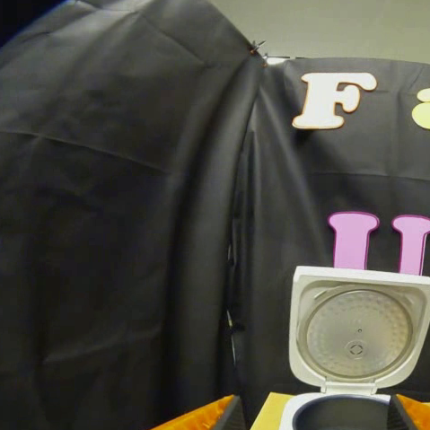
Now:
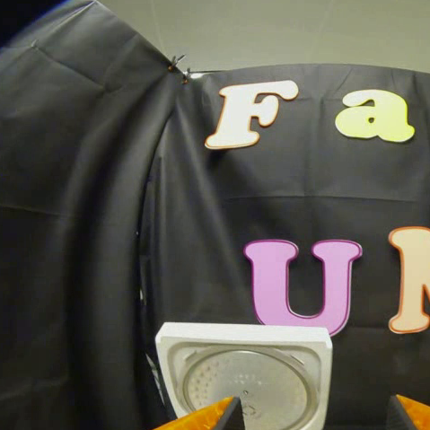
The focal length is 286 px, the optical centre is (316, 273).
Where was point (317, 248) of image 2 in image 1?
[397, 221]
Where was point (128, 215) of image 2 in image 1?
[225, 181]
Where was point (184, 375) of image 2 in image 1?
[309, 314]
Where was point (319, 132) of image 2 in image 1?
[398, 121]
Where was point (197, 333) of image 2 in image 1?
[330, 273]
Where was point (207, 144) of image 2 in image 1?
[294, 123]
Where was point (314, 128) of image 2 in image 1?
[393, 118]
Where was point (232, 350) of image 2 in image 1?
[357, 289]
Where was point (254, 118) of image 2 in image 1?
[338, 104]
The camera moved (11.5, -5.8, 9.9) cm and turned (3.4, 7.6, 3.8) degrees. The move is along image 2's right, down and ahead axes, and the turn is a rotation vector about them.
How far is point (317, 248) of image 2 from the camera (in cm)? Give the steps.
Match in image 1: (397, 221)
Lens distortion: too large to triangulate
Depth ≈ 71.1 cm
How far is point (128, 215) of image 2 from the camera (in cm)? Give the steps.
Match in image 1: (225, 181)
Lens distortion: too large to triangulate
Depth ≈ 60.6 cm
